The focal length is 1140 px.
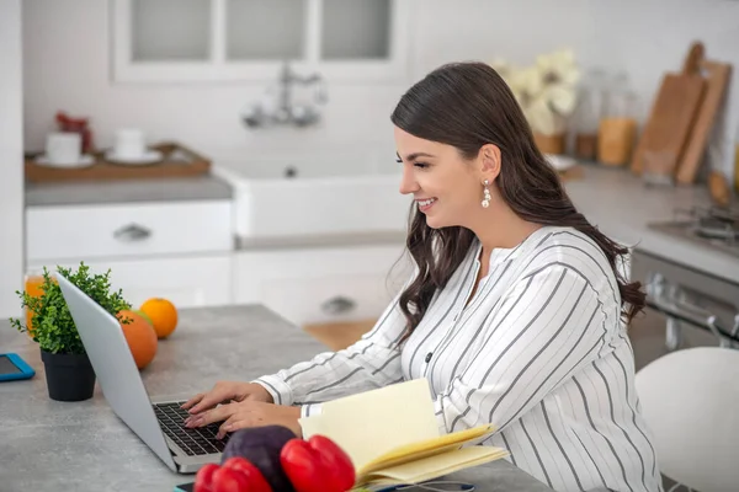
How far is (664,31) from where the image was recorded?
4250mm

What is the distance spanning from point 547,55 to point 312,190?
4.33 feet

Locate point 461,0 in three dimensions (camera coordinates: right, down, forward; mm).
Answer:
(372, -995, 4605)

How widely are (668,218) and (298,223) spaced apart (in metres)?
1.21

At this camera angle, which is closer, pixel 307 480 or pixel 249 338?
pixel 307 480

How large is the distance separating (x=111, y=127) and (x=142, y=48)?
322mm

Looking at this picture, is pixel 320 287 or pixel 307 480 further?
pixel 320 287

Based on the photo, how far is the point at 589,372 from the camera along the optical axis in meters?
1.88

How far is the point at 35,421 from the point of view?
1780mm

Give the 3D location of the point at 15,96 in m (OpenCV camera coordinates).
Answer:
(-1.10, -0.46, 3.52)

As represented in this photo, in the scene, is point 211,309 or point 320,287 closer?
point 211,309

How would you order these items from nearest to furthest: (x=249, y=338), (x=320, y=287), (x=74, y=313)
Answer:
1. (x=74, y=313)
2. (x=249, y=338)
3. (x=320, y=287)

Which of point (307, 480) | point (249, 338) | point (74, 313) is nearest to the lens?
point (307, 480)

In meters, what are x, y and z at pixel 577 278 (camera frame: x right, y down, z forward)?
(0.33, 0.05, 1.82)

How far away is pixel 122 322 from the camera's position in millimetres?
1971

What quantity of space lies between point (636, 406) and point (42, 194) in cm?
226

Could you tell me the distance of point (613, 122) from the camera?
441 cm

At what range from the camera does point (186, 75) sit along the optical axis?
4297 millimetres

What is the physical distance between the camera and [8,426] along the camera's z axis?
5.76ft

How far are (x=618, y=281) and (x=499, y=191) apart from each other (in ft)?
0.84

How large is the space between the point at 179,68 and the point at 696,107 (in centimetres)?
190

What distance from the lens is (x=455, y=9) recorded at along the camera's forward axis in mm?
4602

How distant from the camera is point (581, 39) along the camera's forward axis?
4832 millimetres
